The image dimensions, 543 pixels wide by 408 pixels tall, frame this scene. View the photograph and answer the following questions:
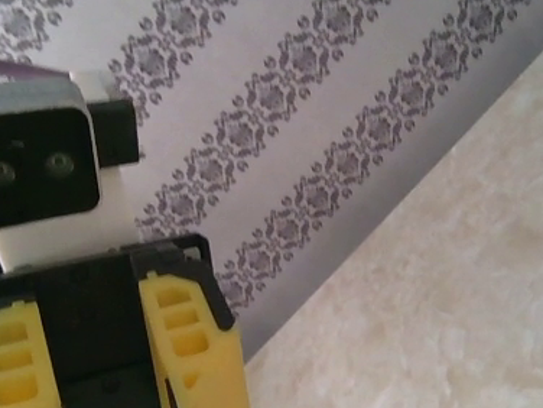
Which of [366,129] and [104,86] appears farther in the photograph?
[366,129]

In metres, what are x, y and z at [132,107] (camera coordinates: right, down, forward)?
(-0.048, -0.033, 0.200)

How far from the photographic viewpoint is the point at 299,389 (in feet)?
2.108

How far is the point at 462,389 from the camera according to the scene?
17.90 inches

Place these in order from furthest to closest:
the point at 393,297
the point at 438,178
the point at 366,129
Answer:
the point at 366,129, the point at 438,178, the point at 393,297

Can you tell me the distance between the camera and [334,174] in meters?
0.757

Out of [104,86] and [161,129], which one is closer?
[104,86]

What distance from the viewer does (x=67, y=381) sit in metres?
0.209

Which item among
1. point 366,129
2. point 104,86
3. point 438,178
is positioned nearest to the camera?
point 104,86

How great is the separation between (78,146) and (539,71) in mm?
610

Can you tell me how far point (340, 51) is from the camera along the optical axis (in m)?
0.704

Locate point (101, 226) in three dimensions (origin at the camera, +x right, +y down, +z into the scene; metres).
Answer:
(-0.065, 0.009, 0.220)

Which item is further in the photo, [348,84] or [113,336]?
[348,84]

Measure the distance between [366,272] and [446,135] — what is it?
0.217 metres

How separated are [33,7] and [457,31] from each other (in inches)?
19.36

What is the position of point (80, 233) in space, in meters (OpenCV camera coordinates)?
(-0.073, 0.011, 0.218)

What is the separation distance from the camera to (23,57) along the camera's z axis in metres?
0.662

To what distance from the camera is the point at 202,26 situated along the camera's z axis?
2.215 ft

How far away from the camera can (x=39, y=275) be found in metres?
0.200

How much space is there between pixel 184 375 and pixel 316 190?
24.15 inches

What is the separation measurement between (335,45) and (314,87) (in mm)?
55

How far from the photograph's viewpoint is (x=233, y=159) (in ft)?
2.412

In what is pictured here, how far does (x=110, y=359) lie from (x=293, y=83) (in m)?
0.545
